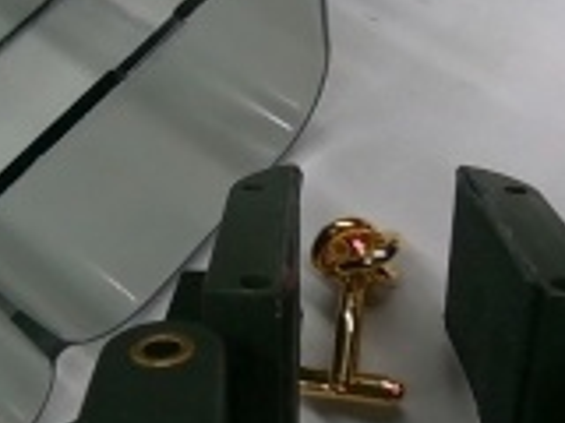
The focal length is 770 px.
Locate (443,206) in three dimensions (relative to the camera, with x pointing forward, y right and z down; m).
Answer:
(0.120, 0.025, -0.001)

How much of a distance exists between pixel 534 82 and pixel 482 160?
0.018 metres

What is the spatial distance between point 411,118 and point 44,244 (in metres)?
0.063

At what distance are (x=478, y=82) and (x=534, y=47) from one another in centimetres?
1.3

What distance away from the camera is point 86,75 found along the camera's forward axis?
14.0cm

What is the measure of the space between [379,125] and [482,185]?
4.3 cm

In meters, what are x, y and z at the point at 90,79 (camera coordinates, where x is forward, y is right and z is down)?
(0.140, -0.035, -0.024)

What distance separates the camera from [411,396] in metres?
0.106

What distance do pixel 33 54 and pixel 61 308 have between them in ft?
0.172

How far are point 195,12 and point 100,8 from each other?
0.068 m

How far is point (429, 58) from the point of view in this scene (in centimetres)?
13.3

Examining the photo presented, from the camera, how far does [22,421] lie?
11.1cm

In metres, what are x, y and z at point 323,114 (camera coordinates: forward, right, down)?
(0.131, 0.007, -0.017)

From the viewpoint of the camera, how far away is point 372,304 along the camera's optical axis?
0.372 ft

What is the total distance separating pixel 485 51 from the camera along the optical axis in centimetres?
13.2

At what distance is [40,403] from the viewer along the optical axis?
0.112 m

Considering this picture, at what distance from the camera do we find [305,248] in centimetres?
11.9

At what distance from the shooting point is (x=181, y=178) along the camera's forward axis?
0.127 metres
